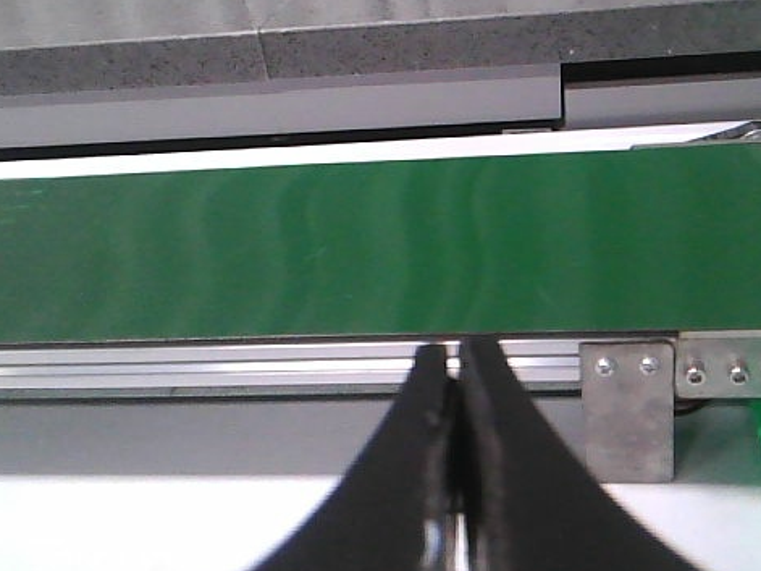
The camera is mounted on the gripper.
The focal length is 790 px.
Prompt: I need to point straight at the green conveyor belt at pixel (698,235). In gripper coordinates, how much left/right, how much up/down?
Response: 4.1 inches to the right / 2.8 inches down

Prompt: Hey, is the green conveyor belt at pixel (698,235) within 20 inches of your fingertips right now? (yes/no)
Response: Yes

